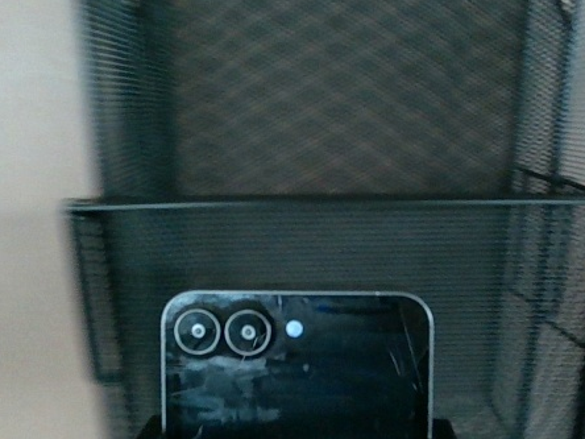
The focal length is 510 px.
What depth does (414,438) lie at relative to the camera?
13.7cm

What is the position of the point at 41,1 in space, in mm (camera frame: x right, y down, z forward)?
(-153, -133, 336)

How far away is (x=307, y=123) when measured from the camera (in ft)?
1.15

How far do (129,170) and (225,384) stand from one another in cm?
15.7

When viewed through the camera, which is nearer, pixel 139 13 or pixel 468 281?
pixel 139 13

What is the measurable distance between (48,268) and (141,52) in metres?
0.17

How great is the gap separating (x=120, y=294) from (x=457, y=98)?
0.25 metres

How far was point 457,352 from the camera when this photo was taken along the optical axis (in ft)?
1.26

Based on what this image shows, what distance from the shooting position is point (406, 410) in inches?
5.42

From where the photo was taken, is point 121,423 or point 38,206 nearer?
point 121,423

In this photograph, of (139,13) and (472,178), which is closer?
(139,13)

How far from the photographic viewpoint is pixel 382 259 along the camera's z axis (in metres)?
0.37

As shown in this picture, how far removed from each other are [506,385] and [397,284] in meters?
0.11

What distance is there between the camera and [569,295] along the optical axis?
10.69 inches

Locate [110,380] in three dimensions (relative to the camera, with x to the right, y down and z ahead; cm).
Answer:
(-8.5, 7.5, 24.0)

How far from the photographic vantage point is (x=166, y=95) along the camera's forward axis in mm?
342

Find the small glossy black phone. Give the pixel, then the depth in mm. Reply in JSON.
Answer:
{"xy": [295, 421], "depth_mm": 140}

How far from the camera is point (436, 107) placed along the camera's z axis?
34.7cm
